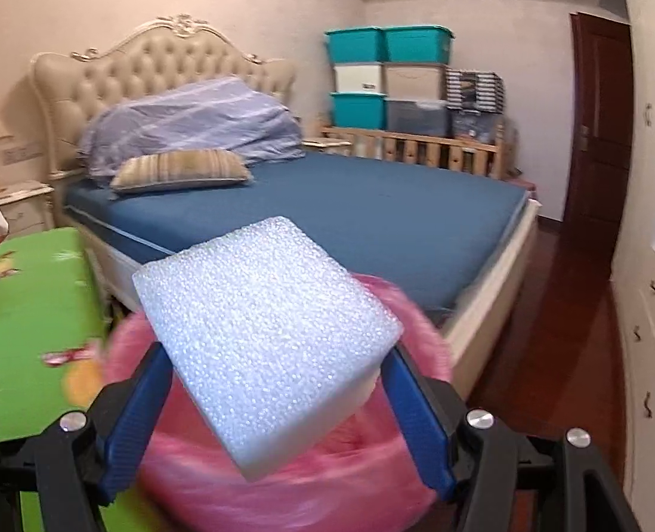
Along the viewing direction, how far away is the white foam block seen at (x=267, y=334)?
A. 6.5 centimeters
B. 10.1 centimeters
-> B
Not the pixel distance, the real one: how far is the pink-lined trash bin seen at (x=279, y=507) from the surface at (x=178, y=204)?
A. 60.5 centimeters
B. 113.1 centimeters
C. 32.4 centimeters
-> B
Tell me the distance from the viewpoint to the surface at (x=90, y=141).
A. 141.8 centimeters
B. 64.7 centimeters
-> A
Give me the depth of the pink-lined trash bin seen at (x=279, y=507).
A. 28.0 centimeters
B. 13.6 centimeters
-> B
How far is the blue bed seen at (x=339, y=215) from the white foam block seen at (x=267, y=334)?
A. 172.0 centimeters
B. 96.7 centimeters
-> B
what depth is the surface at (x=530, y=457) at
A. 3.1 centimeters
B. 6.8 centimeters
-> B
